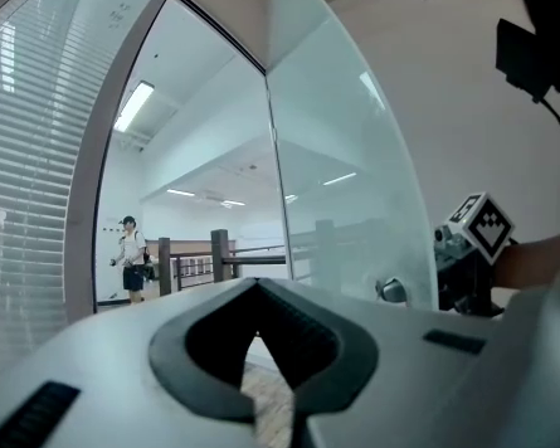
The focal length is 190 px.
[request] What distance is the point at (253, 66) from the camera at? (in m) Digits only.
[reply] 1.01
[request] Checking: how far is the railing at pixel (224, 263) from my camera right now? (in m) Digits only.
[reply] 1.98
[request] Need depth of the point at (251, 98) from the camera. (in m) Digits only.
[reply] 1.82
[request] Depth estimate for the point at (228, 79), please. (in m) Digits only.
[reply] 2.03
